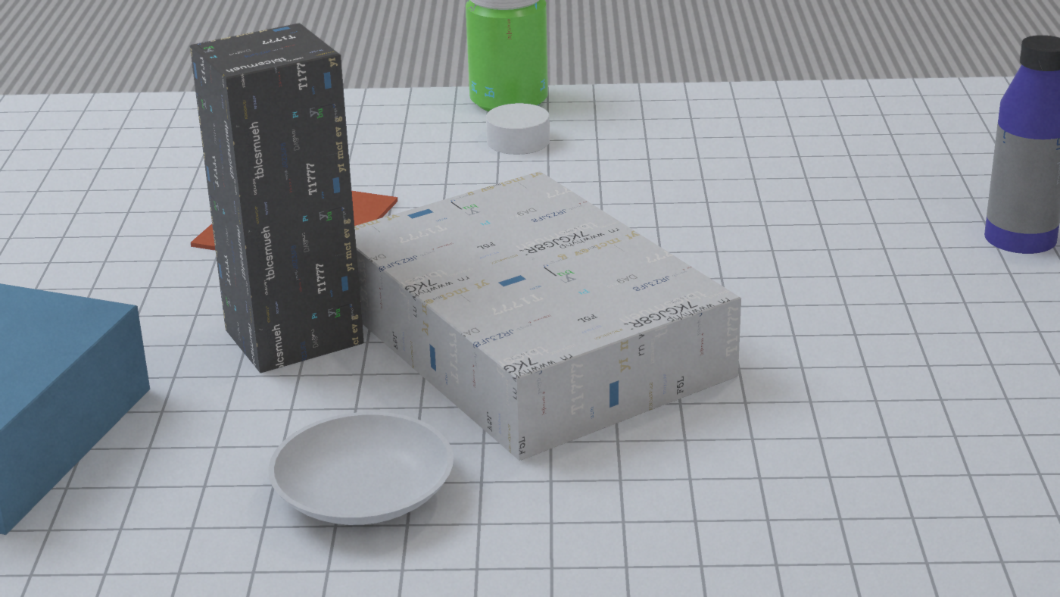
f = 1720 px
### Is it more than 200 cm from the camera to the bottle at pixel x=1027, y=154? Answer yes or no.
no

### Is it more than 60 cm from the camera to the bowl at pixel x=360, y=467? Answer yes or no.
yes

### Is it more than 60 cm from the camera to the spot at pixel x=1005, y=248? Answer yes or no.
yes

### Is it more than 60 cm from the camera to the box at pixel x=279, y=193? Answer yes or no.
yes

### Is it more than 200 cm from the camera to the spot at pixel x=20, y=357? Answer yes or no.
no

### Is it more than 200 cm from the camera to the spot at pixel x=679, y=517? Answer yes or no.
no

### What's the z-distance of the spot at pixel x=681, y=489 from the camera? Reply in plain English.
As far as I can tell, the spot at pixel x=681, y=489 is 92.1 cm from the camera.

